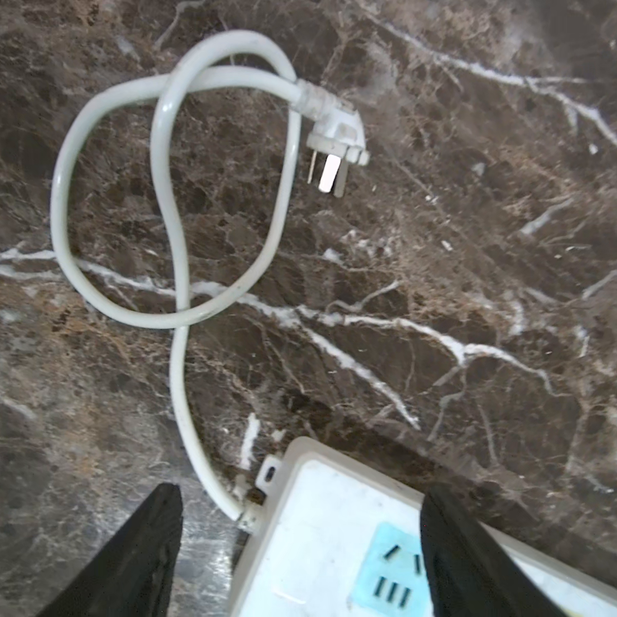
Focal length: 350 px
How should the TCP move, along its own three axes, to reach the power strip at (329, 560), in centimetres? right by 1.3 centimetres, down by 7.0 centimetres, forward by 2.4 centimetres
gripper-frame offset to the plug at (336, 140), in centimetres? right by 1.8 centimetres, up by 8.0 centimetres, forward by 11.8 centimetres
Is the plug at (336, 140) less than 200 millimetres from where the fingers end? yes
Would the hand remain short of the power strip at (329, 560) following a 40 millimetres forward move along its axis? no
